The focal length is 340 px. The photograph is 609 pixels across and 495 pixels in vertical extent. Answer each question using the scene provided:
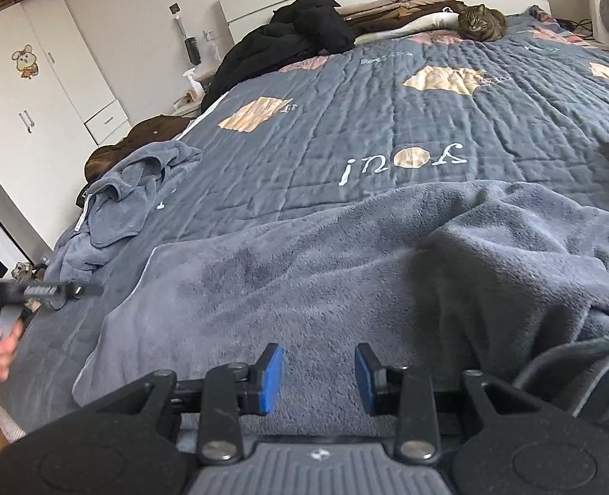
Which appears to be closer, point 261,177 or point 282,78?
point 261,177

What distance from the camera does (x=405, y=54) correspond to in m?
0.918

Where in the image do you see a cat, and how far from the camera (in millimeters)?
(480, 22), 882 millimeters

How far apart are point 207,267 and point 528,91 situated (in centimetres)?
70.3

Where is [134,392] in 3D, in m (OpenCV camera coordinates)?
(-0.046, 0.037, 0.076)

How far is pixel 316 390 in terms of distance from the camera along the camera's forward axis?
0.244 meters

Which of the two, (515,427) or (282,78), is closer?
(515,427)

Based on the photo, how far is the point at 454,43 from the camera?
924mm

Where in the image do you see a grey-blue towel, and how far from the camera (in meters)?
[323,275], 0.321 meters

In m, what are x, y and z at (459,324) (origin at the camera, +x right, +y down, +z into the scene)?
(0.112, 0.054, 0.220)

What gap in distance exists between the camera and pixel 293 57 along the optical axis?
4.135 ft

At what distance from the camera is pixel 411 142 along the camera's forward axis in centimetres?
52.0

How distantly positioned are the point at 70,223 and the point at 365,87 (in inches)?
74.59

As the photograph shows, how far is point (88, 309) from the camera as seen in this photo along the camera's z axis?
49.4 centimetres

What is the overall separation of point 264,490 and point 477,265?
21.5 centimetres

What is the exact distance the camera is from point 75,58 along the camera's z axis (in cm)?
166.9

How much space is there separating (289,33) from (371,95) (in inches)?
31.45

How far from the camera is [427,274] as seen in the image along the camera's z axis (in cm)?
27.4

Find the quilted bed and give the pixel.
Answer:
(368, 102)

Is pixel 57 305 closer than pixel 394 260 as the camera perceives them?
No
